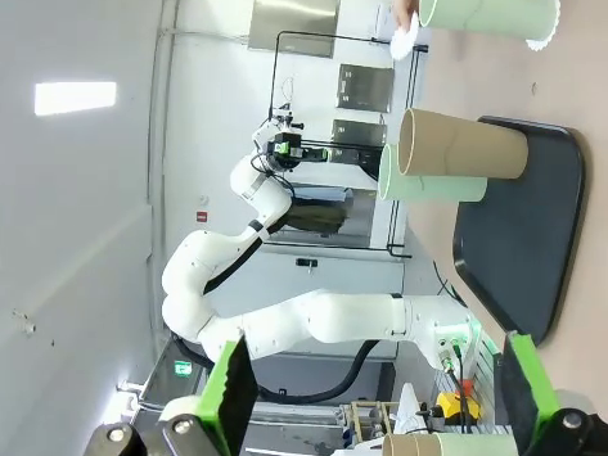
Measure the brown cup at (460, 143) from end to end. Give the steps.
Real span: about 16.8 cm
Endpoints: (399, 141), (526, 146)
Span in pixels = sqrt((526 - 399)^2 + (146 - 141)^2) = 127 px
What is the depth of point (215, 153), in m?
4.236
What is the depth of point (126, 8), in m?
2.889
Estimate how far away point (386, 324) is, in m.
1.031
